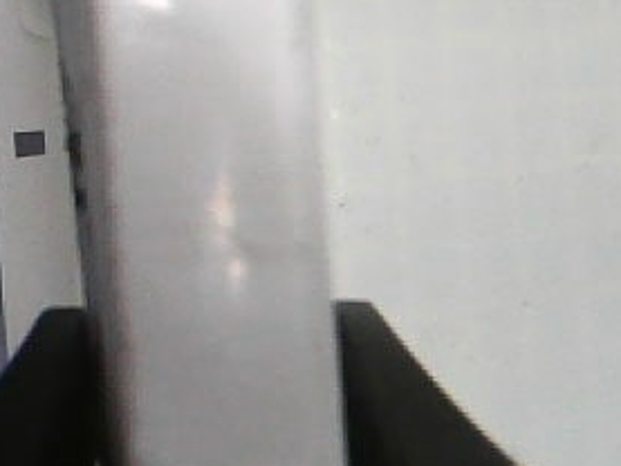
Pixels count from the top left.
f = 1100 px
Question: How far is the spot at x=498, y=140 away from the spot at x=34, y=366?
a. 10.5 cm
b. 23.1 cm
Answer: b

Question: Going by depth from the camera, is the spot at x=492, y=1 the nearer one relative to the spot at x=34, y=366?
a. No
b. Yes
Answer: a

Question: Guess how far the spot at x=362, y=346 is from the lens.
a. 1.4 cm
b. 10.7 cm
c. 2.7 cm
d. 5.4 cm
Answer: b

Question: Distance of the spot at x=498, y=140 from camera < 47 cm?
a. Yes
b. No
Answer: a

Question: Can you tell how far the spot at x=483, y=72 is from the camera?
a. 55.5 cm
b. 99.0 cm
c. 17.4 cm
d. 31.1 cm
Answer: d

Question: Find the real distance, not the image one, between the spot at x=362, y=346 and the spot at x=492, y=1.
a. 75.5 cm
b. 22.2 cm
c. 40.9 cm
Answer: b

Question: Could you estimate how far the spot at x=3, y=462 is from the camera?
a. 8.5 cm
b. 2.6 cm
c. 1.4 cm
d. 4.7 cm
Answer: a

